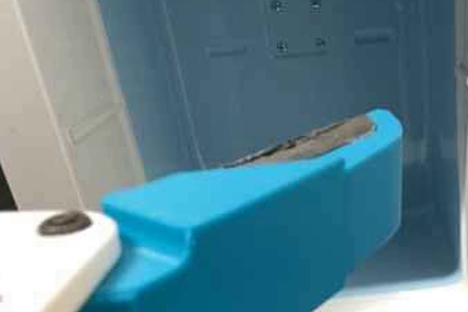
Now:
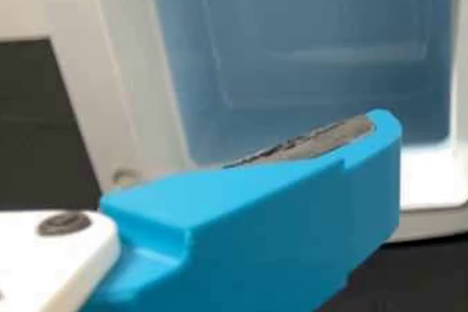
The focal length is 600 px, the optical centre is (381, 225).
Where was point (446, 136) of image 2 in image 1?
[454, 266]
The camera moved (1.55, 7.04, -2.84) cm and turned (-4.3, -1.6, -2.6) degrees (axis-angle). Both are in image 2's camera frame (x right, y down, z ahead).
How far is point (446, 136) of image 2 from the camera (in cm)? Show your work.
Match in image 1: (454, 266)
Lens distortion: small
Corrected for the turn = (454, 266) rotated by (4.3, 1.6, 2.6) degrees = (470, 225)
Shift in y = 225 - 136 = 89 px
Pixels from centre = 225 - 225 = 0 px
Depth = (focal length * move down - pixels from centre * move ahead) / shift = (600 * 7.04 - 0 * (-2.84)) / 89 = (4224 - 0) / 89 = 4224 / 89 = 47.5 cm
